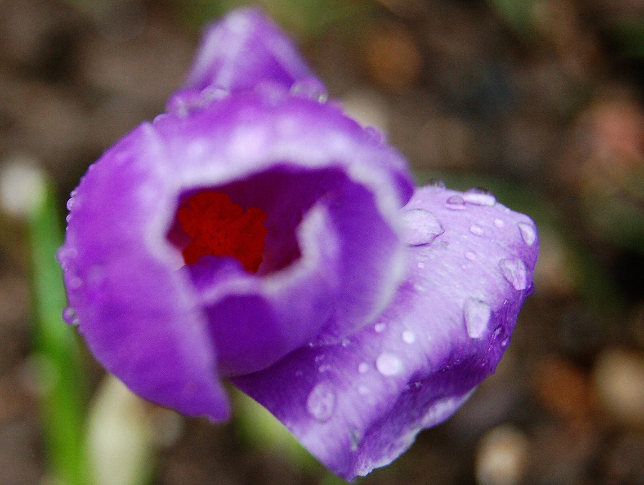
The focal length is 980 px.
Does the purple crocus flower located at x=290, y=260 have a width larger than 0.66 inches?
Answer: Yep.
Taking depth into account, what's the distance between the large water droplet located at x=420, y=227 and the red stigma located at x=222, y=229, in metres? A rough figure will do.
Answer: 0.02 metres.
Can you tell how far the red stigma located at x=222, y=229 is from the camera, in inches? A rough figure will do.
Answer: 3 inches.
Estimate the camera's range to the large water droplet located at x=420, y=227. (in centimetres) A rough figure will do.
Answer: 9 centimetres.
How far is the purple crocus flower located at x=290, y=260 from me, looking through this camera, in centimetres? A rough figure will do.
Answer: 8 centimetres.
